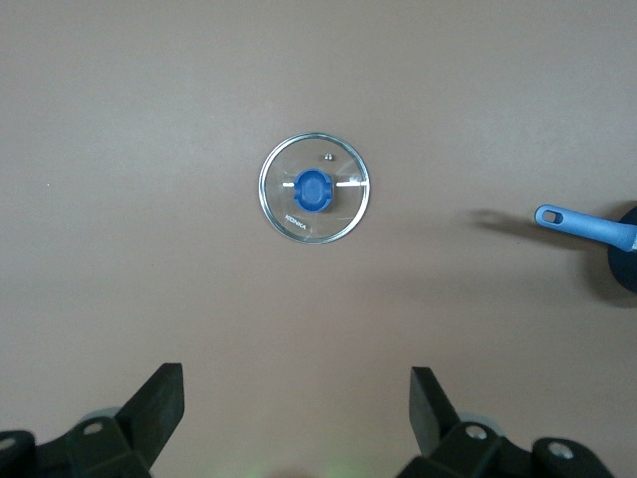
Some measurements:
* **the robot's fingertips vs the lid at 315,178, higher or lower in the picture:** lower
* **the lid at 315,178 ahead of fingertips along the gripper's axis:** 39.8 cm
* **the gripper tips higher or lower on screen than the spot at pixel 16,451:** higher
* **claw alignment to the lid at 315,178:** 0.0 cm right and 12.0 cm up
